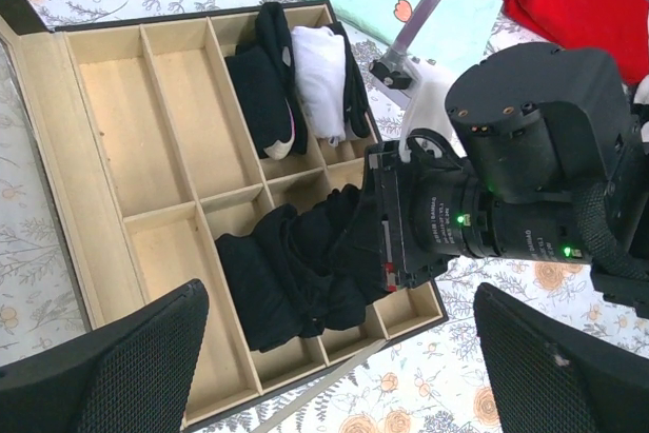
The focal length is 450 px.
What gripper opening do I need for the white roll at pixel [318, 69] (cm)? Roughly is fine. approximately 4 cm
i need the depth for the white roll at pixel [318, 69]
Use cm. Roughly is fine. approximately 39 cm
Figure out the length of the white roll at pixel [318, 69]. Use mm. approximately 97 mm
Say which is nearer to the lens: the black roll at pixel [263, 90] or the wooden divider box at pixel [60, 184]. the wooden divider box
